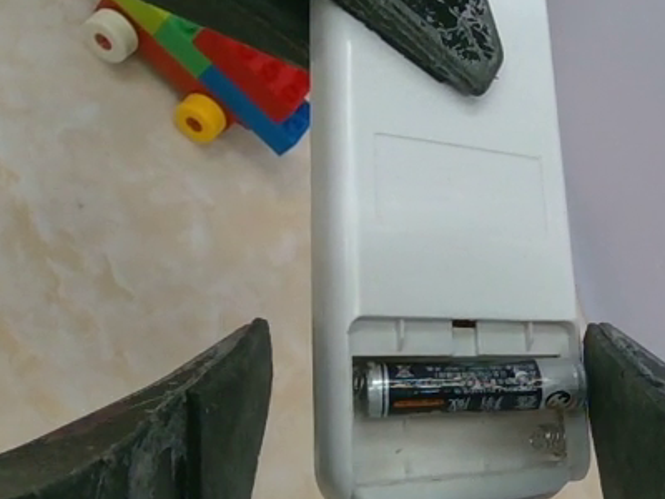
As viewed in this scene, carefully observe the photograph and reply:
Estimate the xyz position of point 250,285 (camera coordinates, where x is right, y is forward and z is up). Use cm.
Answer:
(-4.7, 43.9, -2.1)

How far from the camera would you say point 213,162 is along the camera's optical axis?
0.45m

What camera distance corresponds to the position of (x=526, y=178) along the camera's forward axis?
0.470 feet

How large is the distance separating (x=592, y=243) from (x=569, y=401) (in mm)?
533

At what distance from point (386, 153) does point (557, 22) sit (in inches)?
22.43

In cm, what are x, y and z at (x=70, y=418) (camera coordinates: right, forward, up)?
(-12.1, 36.2, -8.0)

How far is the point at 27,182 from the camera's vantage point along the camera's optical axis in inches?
15.15

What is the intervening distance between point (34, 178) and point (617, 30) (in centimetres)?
46.7

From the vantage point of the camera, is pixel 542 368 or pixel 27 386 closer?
pixel 542 368

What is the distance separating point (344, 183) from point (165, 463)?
5.7cm

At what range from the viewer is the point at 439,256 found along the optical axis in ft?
0.44

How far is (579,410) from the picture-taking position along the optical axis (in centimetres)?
13.7

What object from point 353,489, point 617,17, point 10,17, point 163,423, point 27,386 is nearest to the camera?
point 163,423

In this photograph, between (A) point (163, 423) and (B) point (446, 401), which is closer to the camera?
(A) point (163, 423)

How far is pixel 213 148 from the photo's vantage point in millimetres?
452

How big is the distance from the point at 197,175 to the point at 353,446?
0.34 meters

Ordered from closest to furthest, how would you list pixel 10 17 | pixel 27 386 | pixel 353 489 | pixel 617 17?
1. pixel 353 489
2. pixel 27 386
3. pixel 10 17
4. pixel 617 17

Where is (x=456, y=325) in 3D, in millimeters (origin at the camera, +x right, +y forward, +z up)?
(24, 134, -14)

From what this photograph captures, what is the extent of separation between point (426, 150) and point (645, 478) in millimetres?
70

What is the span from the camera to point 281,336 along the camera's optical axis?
43.9 centimetres

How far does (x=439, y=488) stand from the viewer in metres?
0.13

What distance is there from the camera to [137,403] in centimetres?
10.6

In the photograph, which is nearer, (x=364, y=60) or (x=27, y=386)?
(x=364, y=60)
